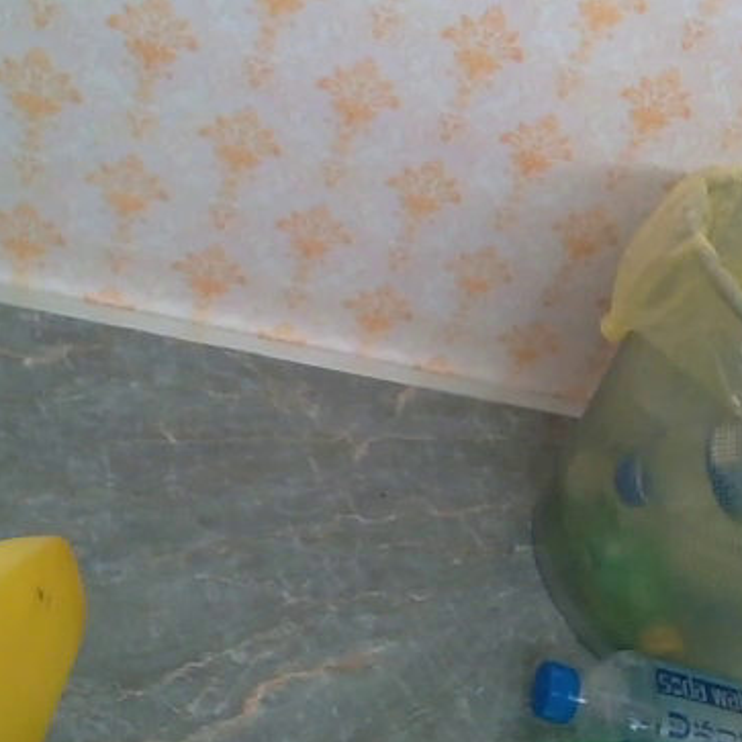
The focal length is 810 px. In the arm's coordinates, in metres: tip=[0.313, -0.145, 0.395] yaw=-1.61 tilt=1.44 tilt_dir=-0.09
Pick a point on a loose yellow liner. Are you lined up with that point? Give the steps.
Loose yellow liner: at (675, 246)
Where the gripper would land if it went straight down: below the image
Offset right in the image ≈ 0.162 m
Offset up in the image ≈ 0.327 m
Image right, in the arm's axes = (cos(yaw), sin(yaw)) = (cos(-1.61), sin(-1.61)) = (-0.039, -0.999)
Image up, in the arm's axes = (-sin(yaw), cos(yaw)) = (0.999, -0.039)
Move = offset right * image right + offset up * image up = 0.162 * (-0.039, -0.999) + 0.327 * (0.999, -0.039) = (0.320, -0.175) m
New position = tip + move = (0.313, -0.145) + (0.320, -0.175) = (0.633, -0.320) m
Length of the move = sqrt(0.320^2 + (-0.175)^2) = 0.365 m
Lined up (within 0.02 m)? 0.365 >= 0.02, so no
